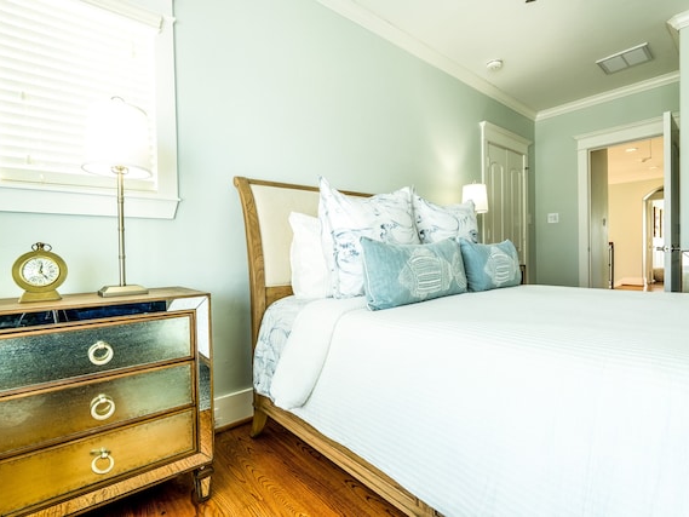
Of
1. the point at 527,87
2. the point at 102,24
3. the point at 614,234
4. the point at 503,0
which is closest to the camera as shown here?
the point at 102,24

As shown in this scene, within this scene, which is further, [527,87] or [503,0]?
[527,87]

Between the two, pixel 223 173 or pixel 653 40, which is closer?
pixel 223 173

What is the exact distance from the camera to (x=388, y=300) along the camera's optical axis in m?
1.30

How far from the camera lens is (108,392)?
3.54 ft

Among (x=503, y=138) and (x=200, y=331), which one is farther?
(x=503, y=138)

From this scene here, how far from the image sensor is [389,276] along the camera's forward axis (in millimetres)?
1326

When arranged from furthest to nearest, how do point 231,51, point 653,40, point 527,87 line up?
point 527,87 > point 653,40 > point 231,51

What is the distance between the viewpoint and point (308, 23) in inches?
85.5

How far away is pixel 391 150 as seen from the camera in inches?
106

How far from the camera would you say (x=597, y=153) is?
469 centimetres

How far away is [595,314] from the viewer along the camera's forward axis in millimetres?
1164

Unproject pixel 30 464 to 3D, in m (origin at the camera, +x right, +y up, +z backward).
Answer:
(-0.84, -0.55, -0.97)

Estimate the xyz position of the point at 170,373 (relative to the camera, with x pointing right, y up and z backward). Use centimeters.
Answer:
(-58, -38, -120)

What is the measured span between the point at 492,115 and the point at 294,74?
94.4 inches

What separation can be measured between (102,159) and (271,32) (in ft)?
4.30

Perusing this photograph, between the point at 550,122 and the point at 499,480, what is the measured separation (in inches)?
180

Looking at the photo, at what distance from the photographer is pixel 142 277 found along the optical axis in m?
1.56

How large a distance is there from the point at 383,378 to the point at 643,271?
34.8ft

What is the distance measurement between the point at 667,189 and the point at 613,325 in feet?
8.16

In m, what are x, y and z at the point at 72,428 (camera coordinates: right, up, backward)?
(-0.77, -0.48, -1.02)

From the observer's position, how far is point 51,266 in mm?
1136

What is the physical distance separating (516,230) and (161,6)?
379 cm
